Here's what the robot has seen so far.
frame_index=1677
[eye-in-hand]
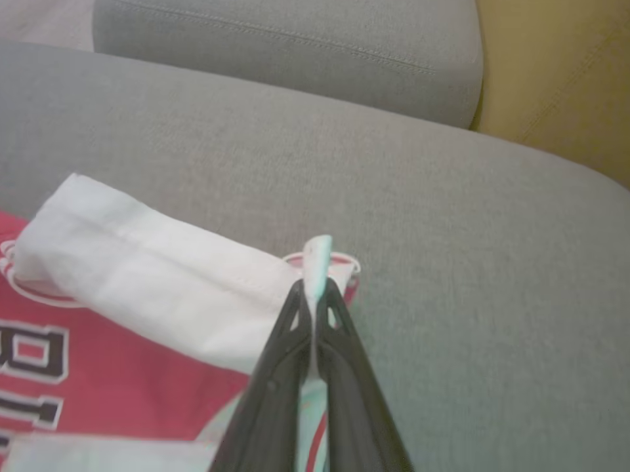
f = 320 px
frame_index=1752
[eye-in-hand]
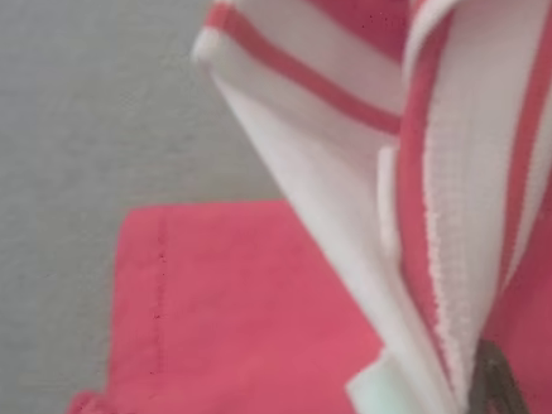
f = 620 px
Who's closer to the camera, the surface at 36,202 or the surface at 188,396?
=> surface at 188,396
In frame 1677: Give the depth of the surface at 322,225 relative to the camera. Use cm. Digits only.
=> 22
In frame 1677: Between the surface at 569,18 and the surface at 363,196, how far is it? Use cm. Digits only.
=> 33
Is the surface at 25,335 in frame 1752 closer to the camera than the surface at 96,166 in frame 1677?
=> no
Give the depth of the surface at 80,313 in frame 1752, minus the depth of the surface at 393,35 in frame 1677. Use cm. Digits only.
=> -19
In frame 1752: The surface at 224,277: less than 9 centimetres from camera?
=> no
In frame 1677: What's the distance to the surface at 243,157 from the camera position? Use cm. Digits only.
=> 25
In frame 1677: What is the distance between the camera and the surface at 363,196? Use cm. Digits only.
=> 24
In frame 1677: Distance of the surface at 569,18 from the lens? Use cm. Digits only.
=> 35
